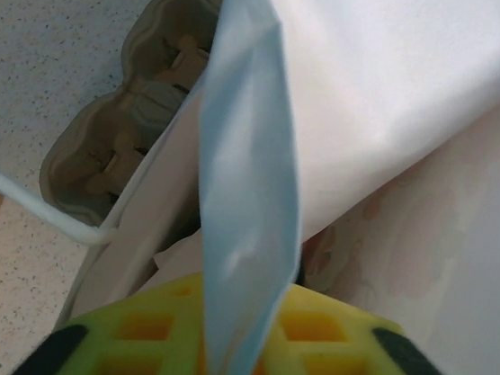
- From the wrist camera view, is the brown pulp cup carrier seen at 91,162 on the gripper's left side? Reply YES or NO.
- YES.
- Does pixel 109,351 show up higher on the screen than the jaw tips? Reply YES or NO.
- NO.
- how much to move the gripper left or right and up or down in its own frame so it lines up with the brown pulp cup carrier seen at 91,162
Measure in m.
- 0.111 metres left and 0.055 metres down.
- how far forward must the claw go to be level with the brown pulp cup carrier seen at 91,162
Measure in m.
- 0.180 metres.
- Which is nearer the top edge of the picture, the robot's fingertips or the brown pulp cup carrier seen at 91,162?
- The brown pulp cup carrier seen at 91,162.
